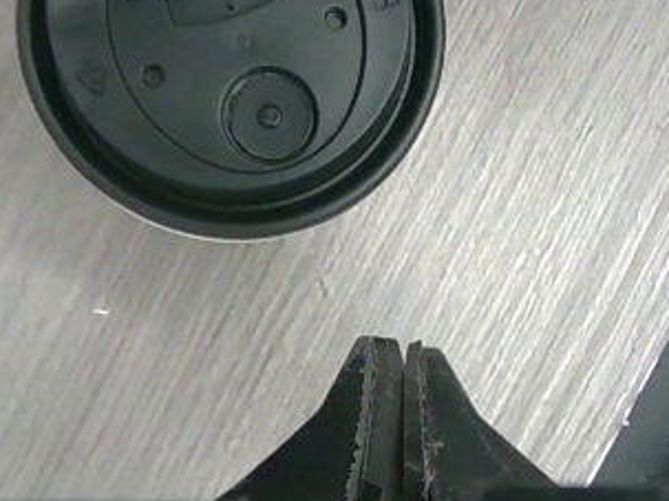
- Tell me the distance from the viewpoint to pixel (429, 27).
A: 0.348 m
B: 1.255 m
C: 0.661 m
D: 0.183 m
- D: 0.183 m
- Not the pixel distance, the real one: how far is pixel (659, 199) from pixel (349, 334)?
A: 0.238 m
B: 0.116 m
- B: 0.116 m
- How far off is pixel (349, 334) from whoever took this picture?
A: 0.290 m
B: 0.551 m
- A: 0.290 m
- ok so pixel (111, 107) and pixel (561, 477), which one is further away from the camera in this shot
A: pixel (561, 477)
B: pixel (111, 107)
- A: pixel (561, 477)
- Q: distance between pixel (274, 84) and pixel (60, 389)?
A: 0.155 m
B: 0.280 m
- A: 0.155 m
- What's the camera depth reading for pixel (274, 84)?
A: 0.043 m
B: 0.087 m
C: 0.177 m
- C: 0.177 m
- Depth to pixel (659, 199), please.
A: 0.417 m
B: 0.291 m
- B: 0.291 m
